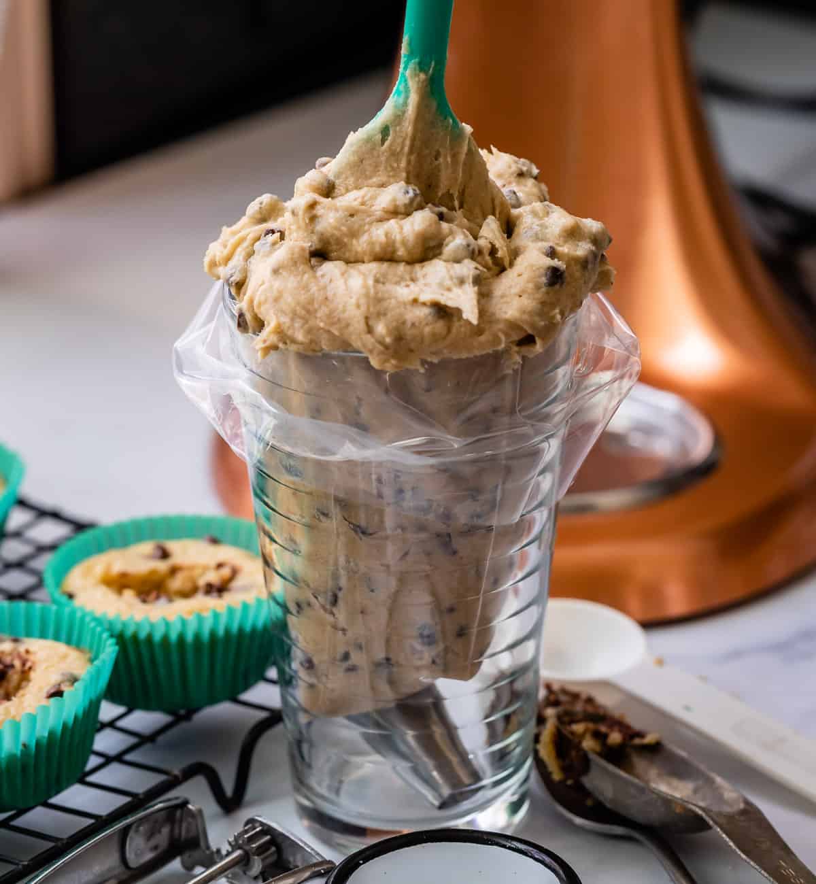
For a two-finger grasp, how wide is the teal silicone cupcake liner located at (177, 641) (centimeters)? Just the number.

6.5

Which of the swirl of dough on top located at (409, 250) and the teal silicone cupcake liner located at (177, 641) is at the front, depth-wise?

swirl of dough on top

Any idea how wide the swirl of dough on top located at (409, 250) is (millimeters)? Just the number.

100

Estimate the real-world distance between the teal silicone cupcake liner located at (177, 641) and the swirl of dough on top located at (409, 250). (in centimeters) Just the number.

15.3

